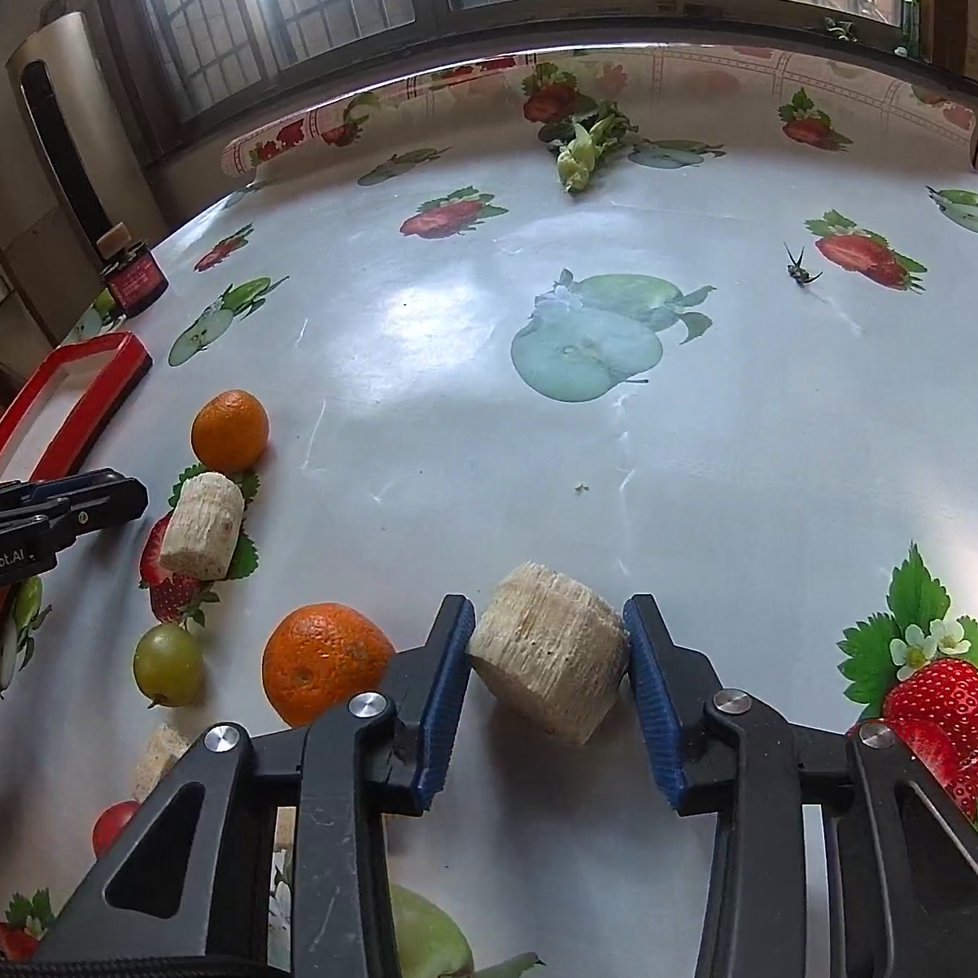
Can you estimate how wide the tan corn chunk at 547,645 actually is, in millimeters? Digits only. 35
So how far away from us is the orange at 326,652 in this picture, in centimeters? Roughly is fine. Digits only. 10
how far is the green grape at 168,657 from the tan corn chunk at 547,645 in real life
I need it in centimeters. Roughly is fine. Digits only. 12
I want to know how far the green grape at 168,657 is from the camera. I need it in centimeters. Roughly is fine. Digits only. 11
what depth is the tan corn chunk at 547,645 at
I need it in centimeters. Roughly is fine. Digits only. 10
